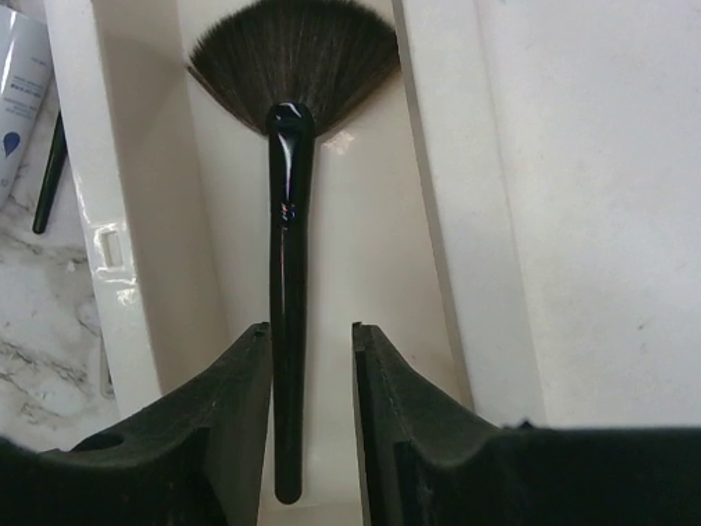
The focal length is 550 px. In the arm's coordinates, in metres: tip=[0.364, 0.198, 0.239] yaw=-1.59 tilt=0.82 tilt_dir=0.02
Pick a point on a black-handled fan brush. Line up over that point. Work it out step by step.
Black-handled fan brush: at (290, 63)
Spot straight below the gripper: (328, 307)
Error right in the picture ≈ -0.012 m
Error up in the picture ≈ 0.089 m
Picture right, in the arm's axes = (cos(yaw), sin(yaw)) = (cos(-1.59), sin(-1.59)) = (-0.019, -1.000)
Picture up, in the arm's axes = (-sin(yaw), cos(yaw)) = (1.000, -0.019)
Move = error right * picture right + error up * picture up = -0.012 * (-0.019, -1.000) + 0.089 * (1.000, -0.019) = (0.089, 0.010) m
Target = tip + move = (0.364, 0.198) + (0.089, 0.010) = (0.453, 0.208) m
Distance to move = sqrt(0.089^2 + 0.010^2) = 0.090 m
Lined up to begin with (within 0.02 m)? 0.090 >= 0.02, so no
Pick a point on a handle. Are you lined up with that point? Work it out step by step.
Handle: at (290, 121)
Spot straight below the gripper: (328, 307)
Error right in the picture ≈ -0.011 m
Error up in the picture ≈ 0.069 m
Picture right, in the arm's axes = (cos(yaw), sin(yaw)) = (cos(-1.59), sin(-1.59)) = (-0.019, -1.000)
Picture up, in the arm's axes = (-sin(yaw), cos(yaw)) = (1.000, -0.019)
Move = error right * picture right + error up * picture up = -0.011 * (-0.019, -1.000) + 0.069 * (1.000, -0.019) = (0.069, 0.010) m
Target = tip + move = (0.364, 0.198) + (0.069, 0.010) = (0.433, 0.208) m
Distance to move = sqrt(0.069^2 + 0.010^2) = 0.070 m
Lined up (within 0.02 m)? 0.070 >= 0.02, so no
